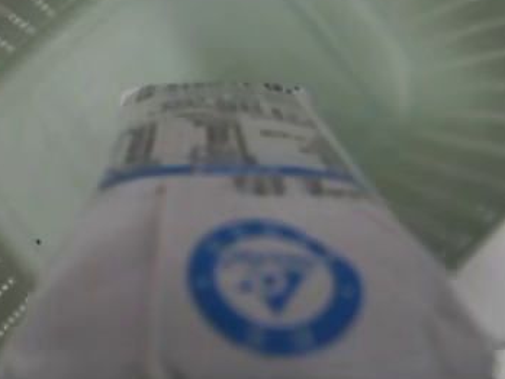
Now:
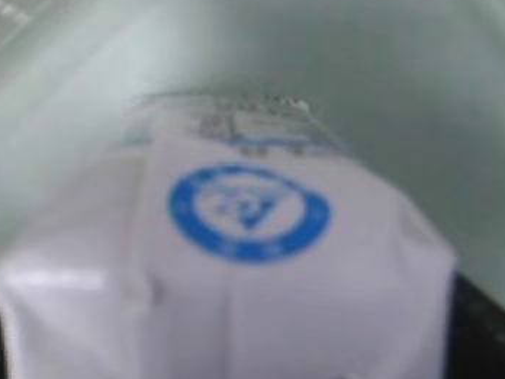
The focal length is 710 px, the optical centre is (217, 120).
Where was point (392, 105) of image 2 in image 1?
[257, 66]
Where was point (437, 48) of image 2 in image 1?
[280, 35]
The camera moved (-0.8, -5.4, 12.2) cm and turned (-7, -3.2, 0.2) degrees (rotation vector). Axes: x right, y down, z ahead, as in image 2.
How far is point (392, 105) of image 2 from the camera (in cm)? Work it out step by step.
Match in image 1: (257, 66)
Lens distortion: small
Without the rotation = (257, 66) rotated by (7, 3.2, -0.2) degrees = (298, -23)
Disparity in y = -23 - 105 = -128 px
Pixels from centre = -23 - 120 = -143 px
Depth = (focal length * move down - pixels from centre * move ahead) / disparity = (710 * (-5.4) - (-143) * 12.2) / (-128) = (-3834 - (-1744.6)) / (-128) = -2089.4 / (-128) = 16.3 cm
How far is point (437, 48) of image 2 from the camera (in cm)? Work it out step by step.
Match in image 1: (280, 35)
Lens distortion: small
Without the rotation = (280, 35) rotated by (7, 3.2, -0.2) degrees = (322, -56)
Disparity in x = 322 - 437 = -115 px
Pixels from centre = 322 - 217 = 105 px
Depth = (focal length * move right - pixels from centre * move ahead) / disparity = (710 * (-0.8) - 105 * 12.2) / (-115) = (-568 - 1281) / (-115) = -1849 / (-115) = 16.1 cm
